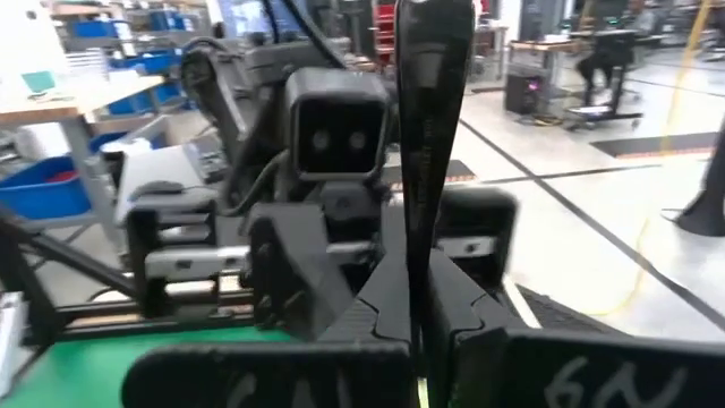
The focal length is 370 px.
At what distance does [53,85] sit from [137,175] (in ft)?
6.088

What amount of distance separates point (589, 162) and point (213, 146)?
314.7cm

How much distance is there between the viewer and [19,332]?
0.538 m

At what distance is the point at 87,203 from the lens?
80.20 inches

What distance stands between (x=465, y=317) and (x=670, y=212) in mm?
3051

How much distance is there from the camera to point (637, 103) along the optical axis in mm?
4460

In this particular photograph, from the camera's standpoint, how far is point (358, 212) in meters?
0.200

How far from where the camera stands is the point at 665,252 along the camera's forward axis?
2.029m

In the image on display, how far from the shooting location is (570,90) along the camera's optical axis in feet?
14.409

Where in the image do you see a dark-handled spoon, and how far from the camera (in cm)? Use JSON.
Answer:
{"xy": [431, 125], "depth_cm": 7.5}

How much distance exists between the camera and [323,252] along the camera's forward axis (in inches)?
6.46

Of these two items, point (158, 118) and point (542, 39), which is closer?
point (158, 118)

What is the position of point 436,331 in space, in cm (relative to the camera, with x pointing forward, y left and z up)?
(7.4, -1.4, -2.5)

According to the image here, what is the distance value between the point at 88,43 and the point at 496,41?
553.9 cm

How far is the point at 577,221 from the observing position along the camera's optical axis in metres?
2.381

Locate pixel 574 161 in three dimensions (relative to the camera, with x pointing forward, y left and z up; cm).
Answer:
(322.1, -183.8, 40.4)

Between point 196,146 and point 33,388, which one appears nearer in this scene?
point 33,388

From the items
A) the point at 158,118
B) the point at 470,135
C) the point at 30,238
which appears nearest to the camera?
the point at 30,238
